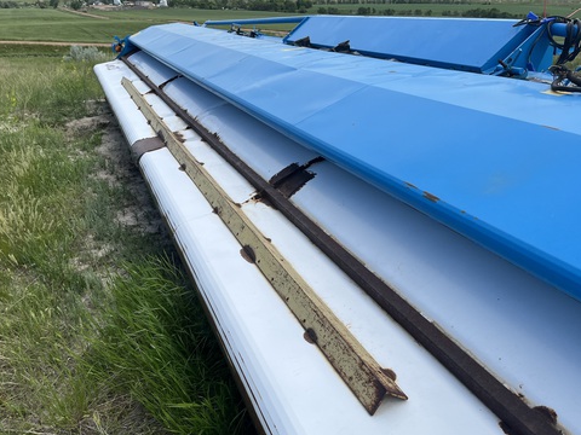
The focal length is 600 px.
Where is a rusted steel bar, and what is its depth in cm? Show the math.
Pixel: (285, 279)
Edges: (122, 81), (381, 400)
Span in pixels = sqrt((381 - 122)**2 + (400 - 81)**2) = 411 px
Physical span ~ 146.0 cm
Distance from the camera = focal length * physical span / span in pixels = 600 * 146.0 / 411 = 213.1 cm
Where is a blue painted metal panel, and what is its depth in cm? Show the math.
Pixel: (420, 38)
Edges: (287, 35), (539, 59)
Span in pixels = sqrt((539 - 287)**2 + (59 - 35)**2) = 253 px
Physical span ~ 194.1 cm
Distance from the camera = focal length * physical span / span in pixels = 600 * 194.1 / 253 = 460.3 cm
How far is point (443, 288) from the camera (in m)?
2.07
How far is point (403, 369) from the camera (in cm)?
190.7
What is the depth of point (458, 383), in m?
1.84
